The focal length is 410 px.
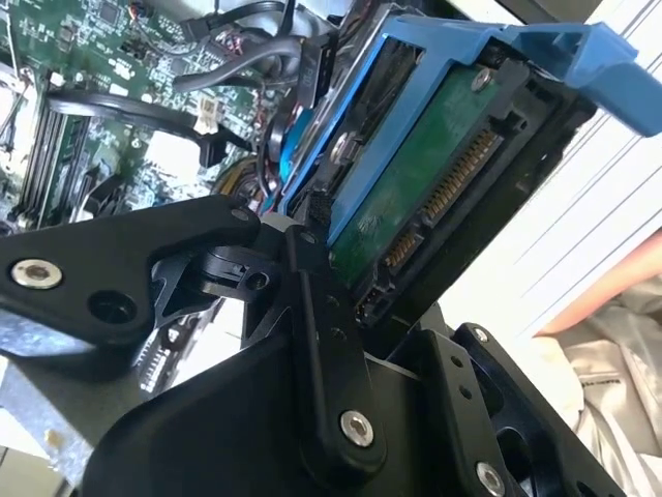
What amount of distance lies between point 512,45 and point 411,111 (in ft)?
0.102

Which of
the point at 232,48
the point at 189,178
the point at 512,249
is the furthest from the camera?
the point at 512,249

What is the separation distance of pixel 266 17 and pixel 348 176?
9.01 inches

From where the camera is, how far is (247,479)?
0.056m

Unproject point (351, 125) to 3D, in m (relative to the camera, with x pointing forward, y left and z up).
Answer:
(0.162, -0.009, 0.048)

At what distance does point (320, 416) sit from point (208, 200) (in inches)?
2.44

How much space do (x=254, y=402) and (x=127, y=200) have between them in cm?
36.8

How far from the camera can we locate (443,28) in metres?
0.117

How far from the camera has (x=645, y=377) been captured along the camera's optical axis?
21.72 inches

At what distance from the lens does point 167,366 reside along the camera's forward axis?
1.314 ft

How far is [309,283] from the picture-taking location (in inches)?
3.61

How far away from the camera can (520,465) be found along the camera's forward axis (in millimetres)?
92

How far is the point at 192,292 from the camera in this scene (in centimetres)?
10.0

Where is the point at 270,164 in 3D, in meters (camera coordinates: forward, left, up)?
(0.286, 0.041, 0.058)

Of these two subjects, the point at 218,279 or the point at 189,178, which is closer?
the point at 218,279

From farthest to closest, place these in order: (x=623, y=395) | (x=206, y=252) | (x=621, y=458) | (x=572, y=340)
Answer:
(x=572, y=340) → (x=623, y=395) → (x=621, y=458) → (x=206, y=252)

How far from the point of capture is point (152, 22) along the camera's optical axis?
308 mm

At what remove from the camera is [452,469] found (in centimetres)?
6.7

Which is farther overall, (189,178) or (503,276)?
(503,276)

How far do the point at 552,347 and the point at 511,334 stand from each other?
14.6cm

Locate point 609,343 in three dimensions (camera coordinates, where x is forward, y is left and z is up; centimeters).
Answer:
(59.8, -41.4, -14.1)

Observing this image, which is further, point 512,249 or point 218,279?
point 512,249

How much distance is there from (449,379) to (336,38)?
0.128m
